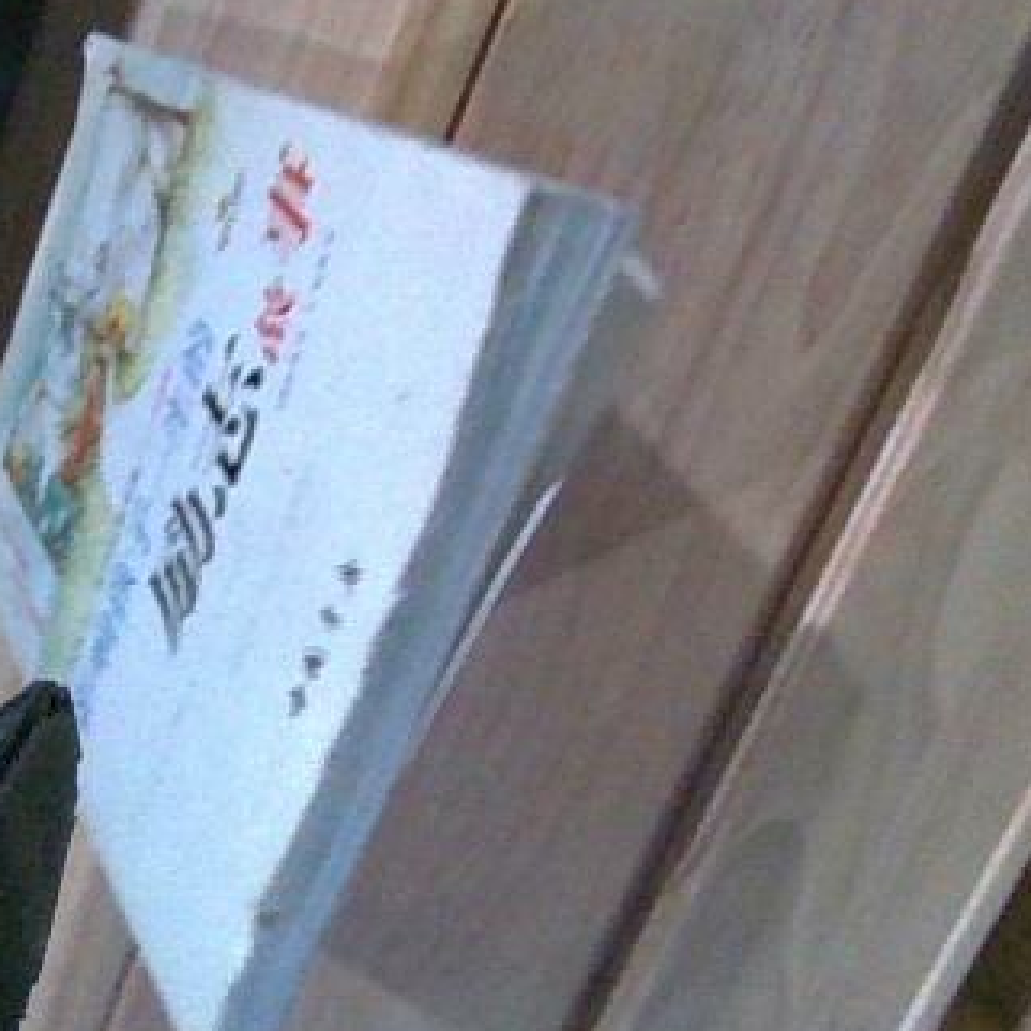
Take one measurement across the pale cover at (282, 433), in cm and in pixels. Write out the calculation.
True size ≈ 13.4 cm
Endpoints: (125, 920), (382, 129)
Size in the image = √((382 − 125)² + (920 − 129)²) = 832 px
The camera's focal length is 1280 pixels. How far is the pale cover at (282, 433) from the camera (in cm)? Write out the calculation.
Depth = focal length × true size ÷ size in the image = 1280 × 13.4 ÷ 832 = 20.6 cm
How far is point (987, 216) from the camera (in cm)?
32.6
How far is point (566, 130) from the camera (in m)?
0.254
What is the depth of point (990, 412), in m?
0.356
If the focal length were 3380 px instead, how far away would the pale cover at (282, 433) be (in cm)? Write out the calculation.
Depth = focal length × true size ÷ size in the image = 3380 × 13.4 ÷ 832 = 54.4 cm
